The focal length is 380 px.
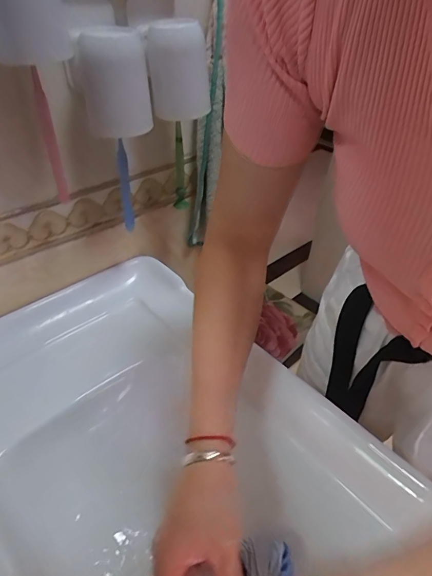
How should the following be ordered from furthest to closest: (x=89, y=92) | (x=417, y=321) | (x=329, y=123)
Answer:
(x=89, y=92), (x=417, y=321), (x=329, y=123)

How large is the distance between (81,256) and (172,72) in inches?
11.13

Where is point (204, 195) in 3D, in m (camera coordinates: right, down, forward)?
(-0.019, -0.159, 0.658)

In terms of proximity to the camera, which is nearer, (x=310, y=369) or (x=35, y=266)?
(x=35, y=266)

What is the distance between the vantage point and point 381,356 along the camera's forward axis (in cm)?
43.3

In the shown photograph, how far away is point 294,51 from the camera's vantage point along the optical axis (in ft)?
0.806

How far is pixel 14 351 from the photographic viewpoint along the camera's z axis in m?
0.510

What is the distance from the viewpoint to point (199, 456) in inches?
12.78

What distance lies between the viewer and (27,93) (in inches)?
18.05

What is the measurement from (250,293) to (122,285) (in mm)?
278

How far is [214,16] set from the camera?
20.34 inches

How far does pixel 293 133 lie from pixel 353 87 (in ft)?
0.220

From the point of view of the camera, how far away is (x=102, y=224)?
57.0cm

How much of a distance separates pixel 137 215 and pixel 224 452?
1.319 ft

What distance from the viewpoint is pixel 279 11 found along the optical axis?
23.0cm

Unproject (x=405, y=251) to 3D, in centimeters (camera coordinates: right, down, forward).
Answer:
(13.1, -2.5, 26.5)

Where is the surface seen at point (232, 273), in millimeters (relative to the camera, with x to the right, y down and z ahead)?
(16, -14, 378)

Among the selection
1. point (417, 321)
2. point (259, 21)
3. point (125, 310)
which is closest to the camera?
point (259, 21)

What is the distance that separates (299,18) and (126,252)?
45.9cm

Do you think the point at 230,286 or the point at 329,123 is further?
the point at 230,286

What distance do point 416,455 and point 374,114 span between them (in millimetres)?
416

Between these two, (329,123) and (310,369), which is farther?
(310,369)

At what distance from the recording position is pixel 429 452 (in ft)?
1.487
